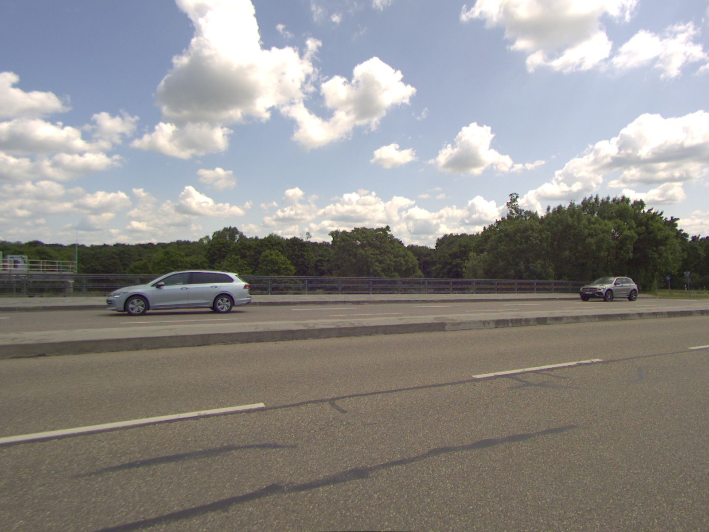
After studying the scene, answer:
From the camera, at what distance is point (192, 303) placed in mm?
15069

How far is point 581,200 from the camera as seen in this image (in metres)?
45.6

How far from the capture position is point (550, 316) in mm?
12050

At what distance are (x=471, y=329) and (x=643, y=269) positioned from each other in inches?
1821

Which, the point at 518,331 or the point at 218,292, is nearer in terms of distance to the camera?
the point at 518,331

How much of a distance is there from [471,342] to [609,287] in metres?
25.9

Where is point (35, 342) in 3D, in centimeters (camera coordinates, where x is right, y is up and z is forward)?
(-473, -109, 664)

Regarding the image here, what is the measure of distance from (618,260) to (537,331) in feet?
129

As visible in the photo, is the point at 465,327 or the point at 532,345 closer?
the point at 532,345

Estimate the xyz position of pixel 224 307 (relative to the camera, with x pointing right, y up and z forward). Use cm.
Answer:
(-454, -142, 1544)

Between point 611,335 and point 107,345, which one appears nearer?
point 107,345

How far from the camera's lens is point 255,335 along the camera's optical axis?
26.6ft

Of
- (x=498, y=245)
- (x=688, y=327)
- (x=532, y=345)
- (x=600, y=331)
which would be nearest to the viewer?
(x=532, y=345)

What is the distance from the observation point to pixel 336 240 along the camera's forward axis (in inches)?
2980

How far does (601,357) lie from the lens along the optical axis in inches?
275

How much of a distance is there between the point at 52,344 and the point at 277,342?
3.36 m

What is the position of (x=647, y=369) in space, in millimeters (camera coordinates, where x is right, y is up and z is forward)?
(4285, -1448, 6217)

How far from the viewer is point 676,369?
246 inches

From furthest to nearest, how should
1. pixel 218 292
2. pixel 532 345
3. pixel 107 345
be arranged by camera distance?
pixel 218 292 → pixel 532 345 → pixel 107 345

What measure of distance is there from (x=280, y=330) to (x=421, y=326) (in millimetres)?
3252

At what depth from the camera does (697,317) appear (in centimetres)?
1326

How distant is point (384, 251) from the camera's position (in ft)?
246

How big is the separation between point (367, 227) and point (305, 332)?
69.4 meters
